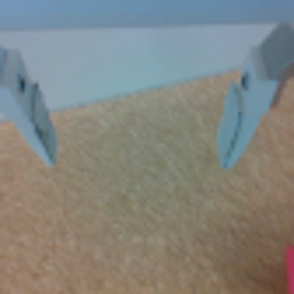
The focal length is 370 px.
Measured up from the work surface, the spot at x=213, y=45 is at three centimetres.
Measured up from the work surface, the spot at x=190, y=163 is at zero centimetres.
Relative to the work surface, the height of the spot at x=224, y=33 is three centimetres.
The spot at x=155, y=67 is two centimetres above the work surface.
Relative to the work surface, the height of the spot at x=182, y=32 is five centimetres.
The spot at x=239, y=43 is two centimetres above the work surface.
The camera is thirty-one centimetres above the work surface.
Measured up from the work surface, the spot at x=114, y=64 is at three centimetres.
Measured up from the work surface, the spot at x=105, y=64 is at three centimetres.
